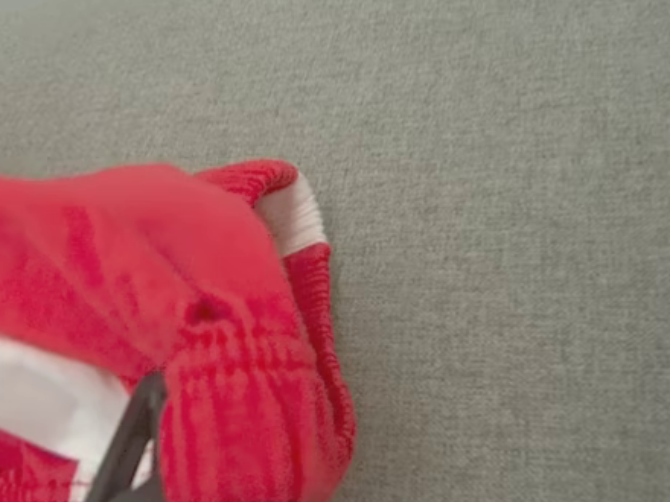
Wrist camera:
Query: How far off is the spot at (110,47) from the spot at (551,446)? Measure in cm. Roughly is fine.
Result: 22
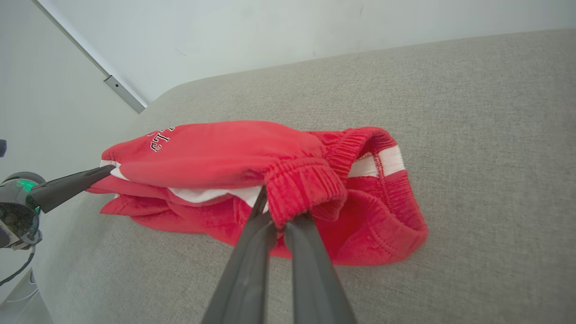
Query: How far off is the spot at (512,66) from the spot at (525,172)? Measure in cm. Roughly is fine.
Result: 12
